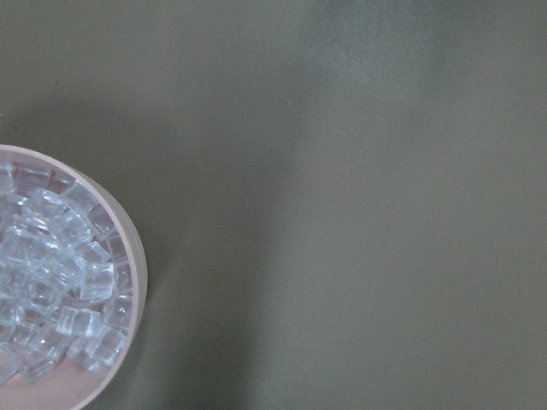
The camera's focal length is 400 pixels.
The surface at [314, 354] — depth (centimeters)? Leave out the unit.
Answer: 35.8
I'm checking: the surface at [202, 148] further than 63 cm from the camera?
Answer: No
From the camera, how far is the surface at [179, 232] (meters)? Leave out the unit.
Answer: 0.359
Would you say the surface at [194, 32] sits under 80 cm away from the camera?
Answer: Yes
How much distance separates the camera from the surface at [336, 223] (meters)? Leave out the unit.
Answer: 0.352
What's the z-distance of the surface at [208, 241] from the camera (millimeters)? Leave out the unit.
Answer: 358
